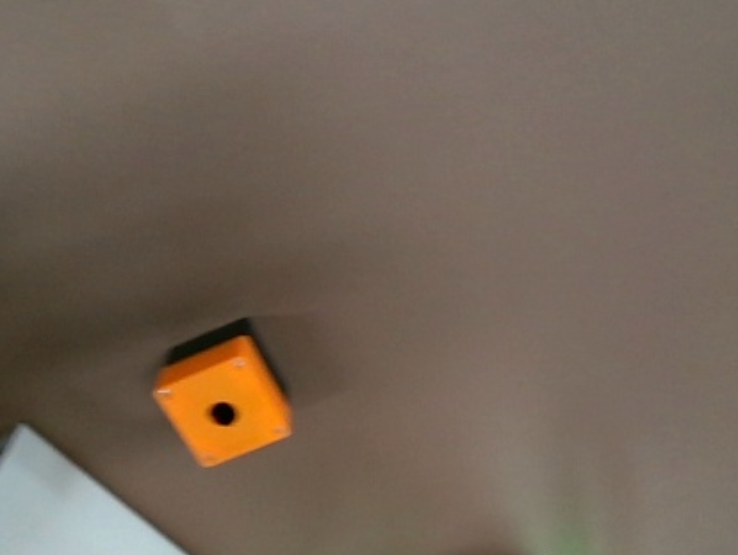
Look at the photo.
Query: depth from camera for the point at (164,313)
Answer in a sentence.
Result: The distance from the camera to the point at (164,313) is 53.4 centimeters.
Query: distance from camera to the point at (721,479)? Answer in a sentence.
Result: Looking through the camera, the point at (721,479) is about 65.7 centimeters away.
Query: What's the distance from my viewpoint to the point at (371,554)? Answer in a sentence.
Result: Measured from the camera, the point at (371,554) is 65.7 centimeters away.
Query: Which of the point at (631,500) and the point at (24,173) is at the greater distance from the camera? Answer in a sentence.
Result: Looking at the point at (631,500) and the point at (24,173), the one further back is the point at (631,500).
